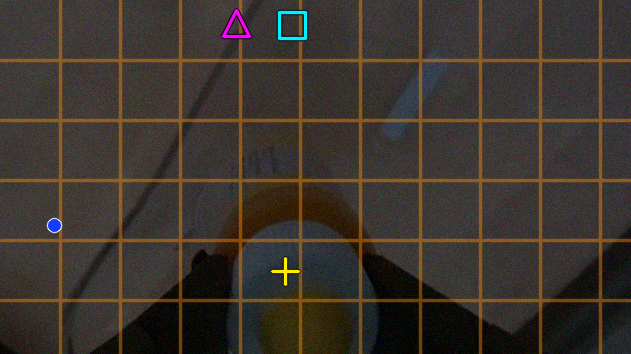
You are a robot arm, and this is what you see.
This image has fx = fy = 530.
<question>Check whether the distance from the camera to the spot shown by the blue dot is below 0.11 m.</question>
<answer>No</answer>
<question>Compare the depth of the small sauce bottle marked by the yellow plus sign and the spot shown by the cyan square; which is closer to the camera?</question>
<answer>Pretty sure it's the small sauce bottle marked by the yellow plus sign.</answer>
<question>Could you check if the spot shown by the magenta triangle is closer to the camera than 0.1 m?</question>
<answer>No</answer>
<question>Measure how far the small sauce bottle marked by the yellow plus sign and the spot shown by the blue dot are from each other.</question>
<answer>Straight line: 0.189 m.</answer>
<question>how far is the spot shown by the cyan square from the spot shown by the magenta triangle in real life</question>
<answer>Around 0.023 m, point to point.</answer>
